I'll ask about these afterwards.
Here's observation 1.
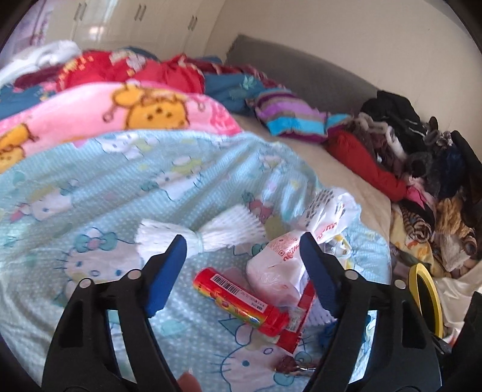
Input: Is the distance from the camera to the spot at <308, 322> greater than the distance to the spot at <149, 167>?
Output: No.
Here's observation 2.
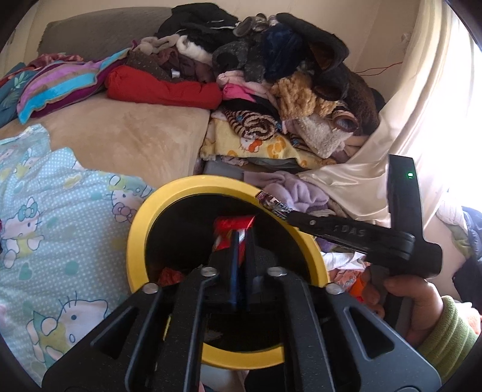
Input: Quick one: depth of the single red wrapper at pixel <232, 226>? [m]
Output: 0.130 meters.
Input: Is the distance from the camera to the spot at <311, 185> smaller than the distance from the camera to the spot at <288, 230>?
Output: No.
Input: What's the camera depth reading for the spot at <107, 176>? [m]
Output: 0.237 meters.
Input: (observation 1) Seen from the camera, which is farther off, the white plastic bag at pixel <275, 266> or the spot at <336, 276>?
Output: The white plastic bag at pixel <275, 266>.
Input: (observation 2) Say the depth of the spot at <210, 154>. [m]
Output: 0.776 meters.
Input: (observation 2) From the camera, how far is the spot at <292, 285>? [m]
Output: 0.067 meters.
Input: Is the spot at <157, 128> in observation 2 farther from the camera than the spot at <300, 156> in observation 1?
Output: No.
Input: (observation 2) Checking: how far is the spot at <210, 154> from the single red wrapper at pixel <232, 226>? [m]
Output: 0.682 meters.
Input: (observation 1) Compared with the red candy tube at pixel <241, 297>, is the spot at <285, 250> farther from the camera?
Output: Yes.
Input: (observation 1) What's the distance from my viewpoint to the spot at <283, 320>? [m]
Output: 0.130 meters.
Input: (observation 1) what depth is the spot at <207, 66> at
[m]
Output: 0.992 meters.
